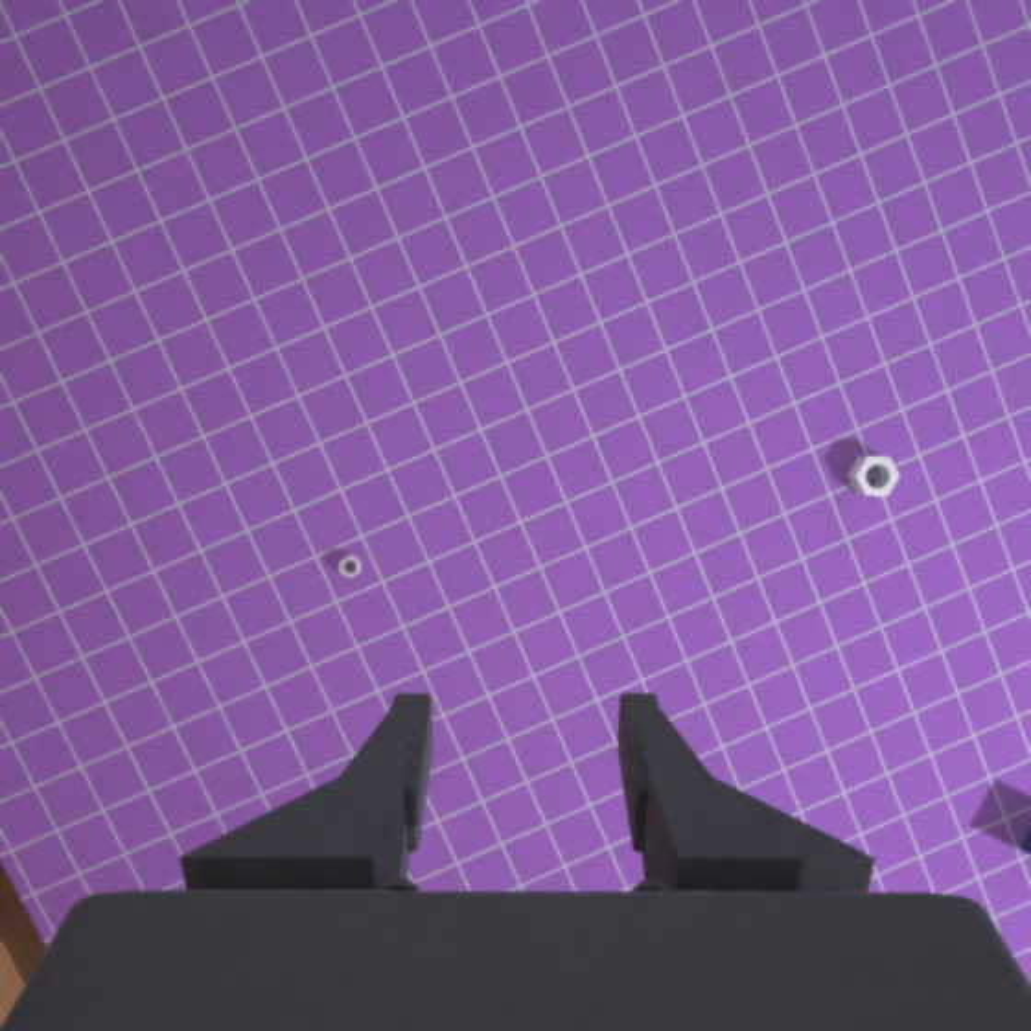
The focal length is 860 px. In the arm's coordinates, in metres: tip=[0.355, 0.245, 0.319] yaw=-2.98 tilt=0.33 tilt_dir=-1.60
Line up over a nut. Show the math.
Nut: at (345, 571)
Where the gripper would land: (492, 556)
Error right in the picture ≈ -0.072 m
Error up in the picture ≈ -0.007 m
Picture right, in the arm's axes = (cos(yaw), sin(yaw)) = (cos(-2.98), sin(-2.98)) = (-0.987, -0.161)
Picture up, in the arm's axes = (-sin(yaw), cos(yaw)) = (0.161, -0.987)
Move = error right × picture right + error up × picture up = -0.072 × (-0.987, -0.161) + (-0.007) × (0.161, -0.987) = (0.070, 0.019) m
Target = tip + move = (0.355, 0.245) + (0.070, 0.019) = (0.425, 0.264) m
Length of the move = √(0.070² + 0.019²) = 0.073 m
Lined up before the move (within 0.02 m)? 0.073 ≥ 0.02, so no
